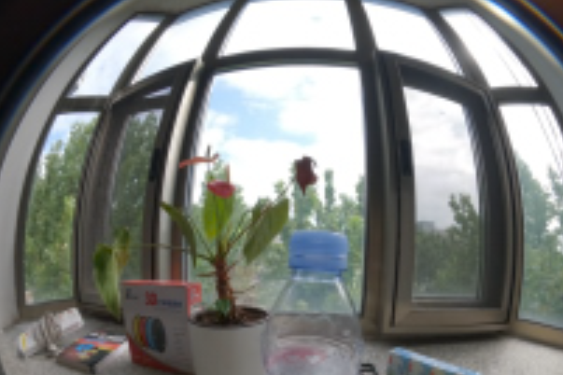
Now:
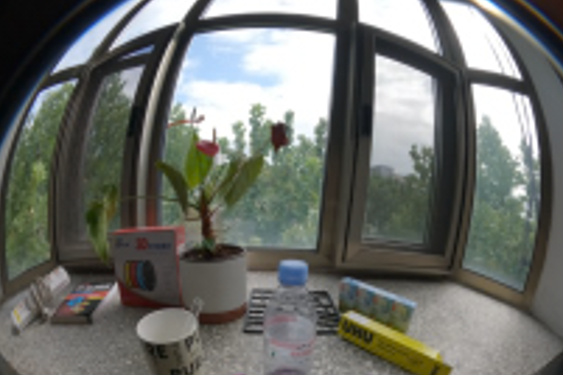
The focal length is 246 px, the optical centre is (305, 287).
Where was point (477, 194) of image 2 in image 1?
[526, 232]
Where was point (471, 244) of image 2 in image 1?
[526, 291]
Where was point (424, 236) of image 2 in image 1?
[477, 288]
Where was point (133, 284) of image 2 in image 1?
[142, 341]
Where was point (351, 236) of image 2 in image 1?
[400, 296]
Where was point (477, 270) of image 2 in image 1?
[533, 318]
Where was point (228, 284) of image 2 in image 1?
[244, 356]
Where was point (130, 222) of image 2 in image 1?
[151, 271]
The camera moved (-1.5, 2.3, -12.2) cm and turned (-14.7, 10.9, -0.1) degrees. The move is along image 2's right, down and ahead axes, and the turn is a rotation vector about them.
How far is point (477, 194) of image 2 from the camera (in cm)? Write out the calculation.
Same point in image 1: (526, 232)
Lens distortion: too large to triangulate
Depth: about 89.6 cm
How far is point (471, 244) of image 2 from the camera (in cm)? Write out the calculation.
Same point in image 1: (526, 291)
Lens distortion: too large to triangulate
Depth: about 99.0 cm
